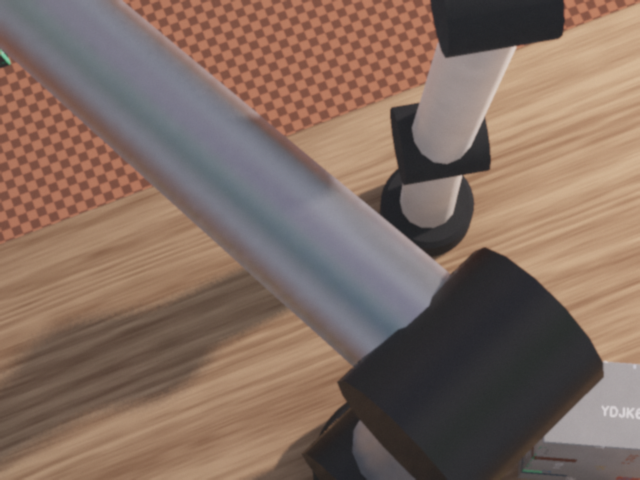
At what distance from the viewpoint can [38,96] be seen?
8.258 ft

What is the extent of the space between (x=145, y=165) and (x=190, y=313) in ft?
1.386

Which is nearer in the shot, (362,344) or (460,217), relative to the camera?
(362,344)

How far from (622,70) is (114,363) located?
0.486 meters

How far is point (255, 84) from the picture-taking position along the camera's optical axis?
2522mm

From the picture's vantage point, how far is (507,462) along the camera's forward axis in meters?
0.929

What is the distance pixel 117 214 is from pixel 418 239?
248 millimetres

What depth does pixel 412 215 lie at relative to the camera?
4.678ft

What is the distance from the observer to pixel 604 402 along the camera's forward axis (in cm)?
126.9

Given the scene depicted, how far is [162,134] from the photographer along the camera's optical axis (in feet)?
3.404

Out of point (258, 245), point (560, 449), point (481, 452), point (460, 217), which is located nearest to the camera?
point (481, 452)

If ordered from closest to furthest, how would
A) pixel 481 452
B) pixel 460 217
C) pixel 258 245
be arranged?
pixel 481 452 < pixel 258 245 < pixel 460 217

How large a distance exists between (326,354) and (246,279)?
89 millimetres

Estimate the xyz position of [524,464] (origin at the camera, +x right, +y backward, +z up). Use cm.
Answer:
(15.5, -137.8, -17.0)

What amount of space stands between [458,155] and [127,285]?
0.336 m

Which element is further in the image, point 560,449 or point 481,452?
point 560,449

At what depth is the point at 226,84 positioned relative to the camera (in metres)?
2.522

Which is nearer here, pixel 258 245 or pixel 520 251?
pixel 258 245

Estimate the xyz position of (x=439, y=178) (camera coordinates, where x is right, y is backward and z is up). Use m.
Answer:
(0.085, -1.297, 0.044)

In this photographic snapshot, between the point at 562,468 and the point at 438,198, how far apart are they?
0.731ft

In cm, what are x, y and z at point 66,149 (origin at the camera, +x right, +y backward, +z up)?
(-34.8, -249.6, 12.4)

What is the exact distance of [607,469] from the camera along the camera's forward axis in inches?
53.15

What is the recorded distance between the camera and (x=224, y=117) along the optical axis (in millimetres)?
1032
